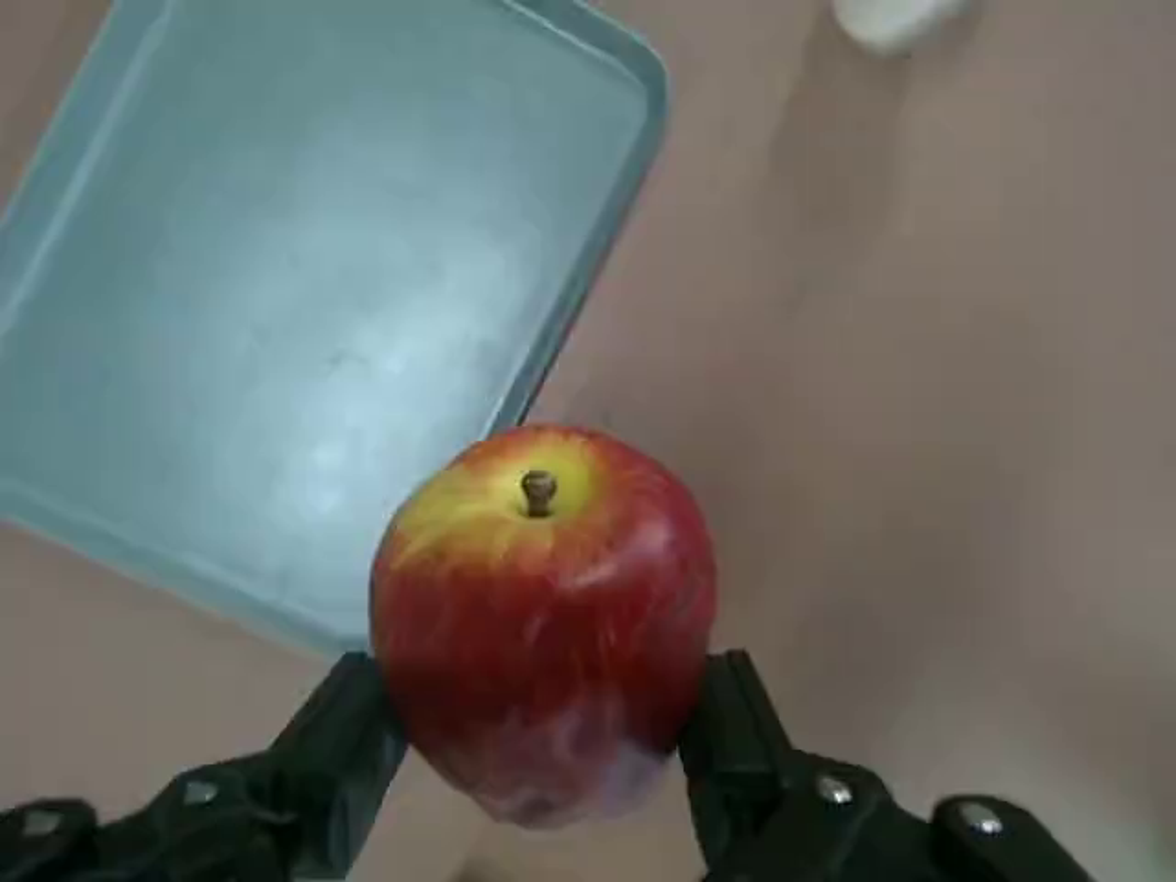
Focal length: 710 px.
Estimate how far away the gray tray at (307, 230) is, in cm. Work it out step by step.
True span ~ 25.9 cm
Edges: (45, 139), (537, 383)
Span in pixels = sqrt((537 - 45)**2 + (383 - 139)**2) = 549 px
Depth = focal length * true span / span in pixels = 710 * 25.9 / 549 = 33.5 cm
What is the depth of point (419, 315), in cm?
36.1
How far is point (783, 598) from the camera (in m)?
0.394
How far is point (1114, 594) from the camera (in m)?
0.423
